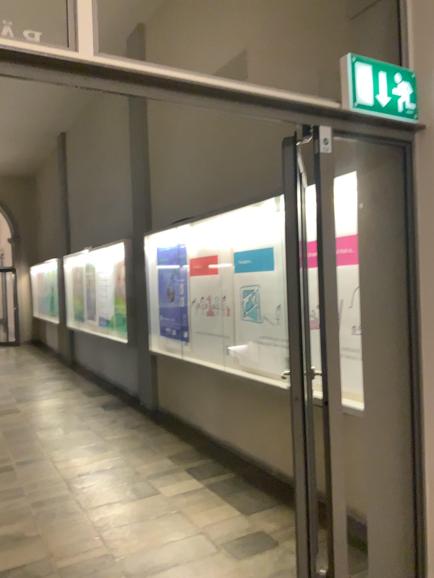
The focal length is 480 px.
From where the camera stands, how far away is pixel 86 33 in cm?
132

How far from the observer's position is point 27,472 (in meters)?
4.06

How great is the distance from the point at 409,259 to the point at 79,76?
1.43 meters

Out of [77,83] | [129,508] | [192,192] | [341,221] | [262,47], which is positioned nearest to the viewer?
[77,83]

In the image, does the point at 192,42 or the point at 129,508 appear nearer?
the point at 129,508

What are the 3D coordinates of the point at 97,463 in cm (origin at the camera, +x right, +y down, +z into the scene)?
(-104, 158, 423)

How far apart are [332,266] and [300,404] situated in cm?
57

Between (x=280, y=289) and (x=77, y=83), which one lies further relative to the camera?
(x=280, y=289)

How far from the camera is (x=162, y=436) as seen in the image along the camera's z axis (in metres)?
4.98

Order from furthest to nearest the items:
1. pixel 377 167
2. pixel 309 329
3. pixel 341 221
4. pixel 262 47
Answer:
1. pixel 262 47
2. pixel 341 221
3. pixel 309 329
4. pixel 377 167

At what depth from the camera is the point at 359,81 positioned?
175 cm

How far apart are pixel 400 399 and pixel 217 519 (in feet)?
5.59

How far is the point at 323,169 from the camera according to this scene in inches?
70.2

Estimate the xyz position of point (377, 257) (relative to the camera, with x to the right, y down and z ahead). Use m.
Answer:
(0.72, -0.11, 2.16)

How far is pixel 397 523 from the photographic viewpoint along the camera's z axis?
212 cm

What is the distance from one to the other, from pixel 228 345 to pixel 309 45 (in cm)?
252

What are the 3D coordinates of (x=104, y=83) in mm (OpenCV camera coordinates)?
(-306, -545, 1320)

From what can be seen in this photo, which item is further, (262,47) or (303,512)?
(262,47)

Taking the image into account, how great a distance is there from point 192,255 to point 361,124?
10.7ft

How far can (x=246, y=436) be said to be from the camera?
4230 millimetres

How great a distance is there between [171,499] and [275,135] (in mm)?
2855

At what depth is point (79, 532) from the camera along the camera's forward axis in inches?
120

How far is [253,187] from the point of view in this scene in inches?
157
